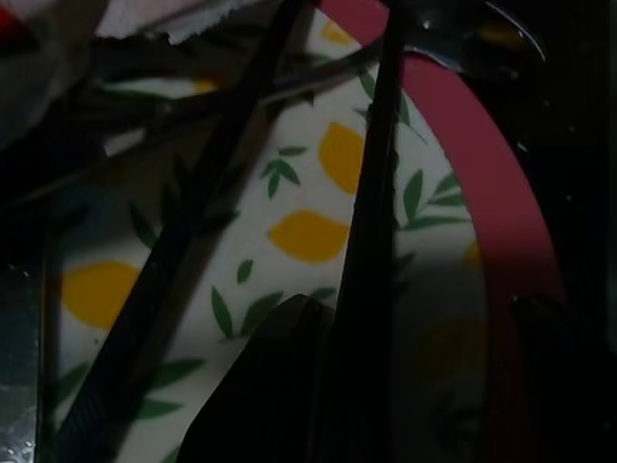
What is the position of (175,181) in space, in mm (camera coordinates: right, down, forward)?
(-27, -10, 120)

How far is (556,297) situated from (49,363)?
97 mm

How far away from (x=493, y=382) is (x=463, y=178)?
4.6cm

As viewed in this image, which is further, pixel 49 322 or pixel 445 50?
pixel 445 50

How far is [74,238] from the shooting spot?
0.115 meters

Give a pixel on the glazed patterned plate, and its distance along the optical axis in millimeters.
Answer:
[318,238], 121 millimeters

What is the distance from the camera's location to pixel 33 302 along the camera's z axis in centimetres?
10.8

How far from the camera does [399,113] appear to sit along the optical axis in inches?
5.27

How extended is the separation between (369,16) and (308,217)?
59 millimetres

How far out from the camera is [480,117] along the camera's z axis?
0.136 metres

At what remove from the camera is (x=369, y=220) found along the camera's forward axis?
0.393 feet

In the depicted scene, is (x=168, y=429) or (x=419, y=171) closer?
(x=168, y=429)

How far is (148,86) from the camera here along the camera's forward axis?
0.126 m

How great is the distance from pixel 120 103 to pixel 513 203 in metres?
0.085

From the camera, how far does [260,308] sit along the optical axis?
11.4cm

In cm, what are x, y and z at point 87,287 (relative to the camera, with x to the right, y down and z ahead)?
(-4.1, 1.0, 11.2)

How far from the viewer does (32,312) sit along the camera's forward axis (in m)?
0.107
